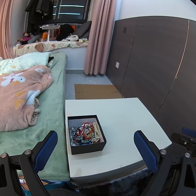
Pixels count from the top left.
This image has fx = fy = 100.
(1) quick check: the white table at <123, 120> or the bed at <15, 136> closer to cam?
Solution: bed
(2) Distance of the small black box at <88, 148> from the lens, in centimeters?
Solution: 25.3
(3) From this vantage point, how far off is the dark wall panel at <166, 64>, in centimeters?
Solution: 67.6
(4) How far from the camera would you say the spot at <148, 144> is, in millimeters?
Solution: 79
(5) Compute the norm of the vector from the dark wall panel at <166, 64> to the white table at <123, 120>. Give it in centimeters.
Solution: 67.8
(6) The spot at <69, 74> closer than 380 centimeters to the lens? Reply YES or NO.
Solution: YES
